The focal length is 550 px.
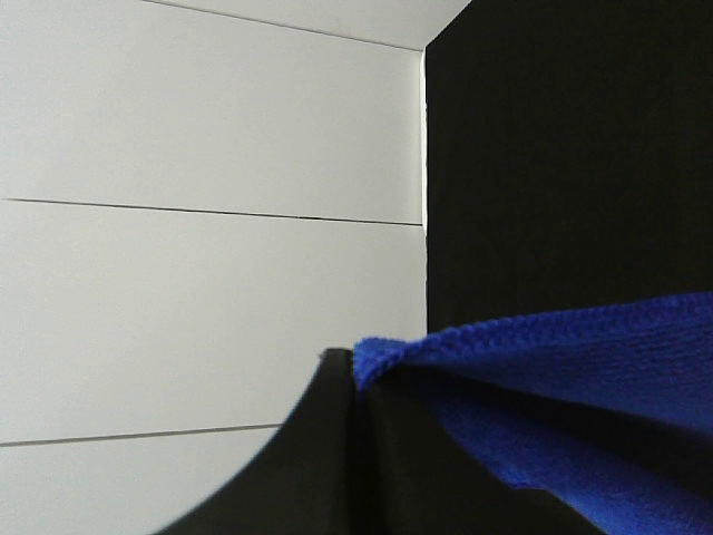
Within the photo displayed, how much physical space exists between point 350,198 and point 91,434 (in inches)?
24.64

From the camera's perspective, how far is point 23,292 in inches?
35.51

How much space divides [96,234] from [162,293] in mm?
149

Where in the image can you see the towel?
[602,379]

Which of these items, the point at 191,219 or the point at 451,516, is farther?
the point at 191,219

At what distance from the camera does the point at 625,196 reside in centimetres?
68.0

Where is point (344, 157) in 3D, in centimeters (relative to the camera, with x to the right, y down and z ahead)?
(-2.0, -17.6, 113.0)

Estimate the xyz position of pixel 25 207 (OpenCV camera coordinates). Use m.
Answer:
(-0.542, -0.058, 0.913)

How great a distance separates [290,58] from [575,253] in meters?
0.672

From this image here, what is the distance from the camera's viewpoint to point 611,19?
0.713m

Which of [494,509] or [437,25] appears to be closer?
[494,509]

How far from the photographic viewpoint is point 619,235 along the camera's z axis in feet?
2.249

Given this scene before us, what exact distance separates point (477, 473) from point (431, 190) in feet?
3.646

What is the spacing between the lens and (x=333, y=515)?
61 millimetres

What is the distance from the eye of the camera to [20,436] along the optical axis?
88.1cm

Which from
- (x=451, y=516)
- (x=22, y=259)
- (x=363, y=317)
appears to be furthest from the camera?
(x=363, y=317)

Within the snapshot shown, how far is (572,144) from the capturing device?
0.772m

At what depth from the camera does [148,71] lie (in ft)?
3.293
